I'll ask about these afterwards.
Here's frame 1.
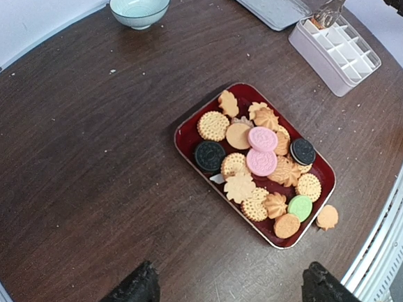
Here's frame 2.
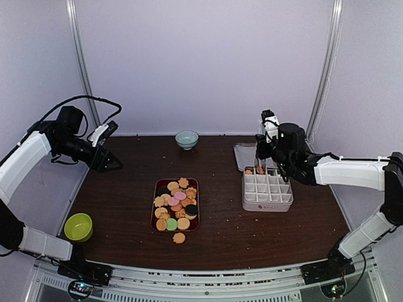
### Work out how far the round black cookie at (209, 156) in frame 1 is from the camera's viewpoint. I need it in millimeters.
329

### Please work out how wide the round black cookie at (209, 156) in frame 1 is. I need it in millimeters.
43

